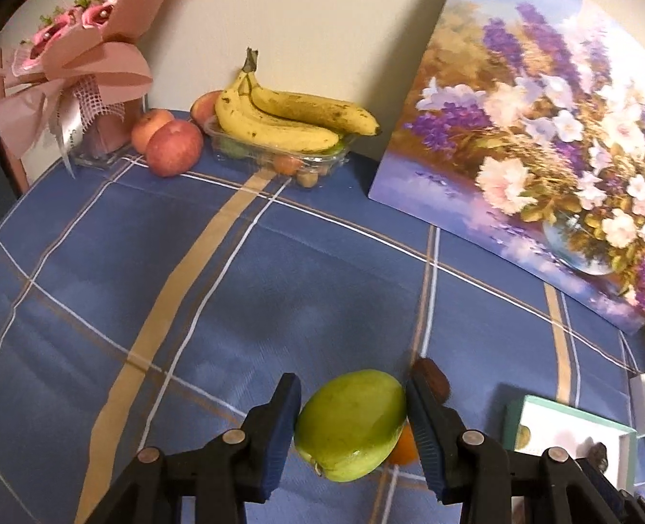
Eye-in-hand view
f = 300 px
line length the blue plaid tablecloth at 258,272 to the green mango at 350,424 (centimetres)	20.6
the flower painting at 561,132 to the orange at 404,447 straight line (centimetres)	36.9
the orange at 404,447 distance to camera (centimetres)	17.8
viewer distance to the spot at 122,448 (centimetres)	15.7
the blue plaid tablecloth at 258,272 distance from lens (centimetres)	27.4
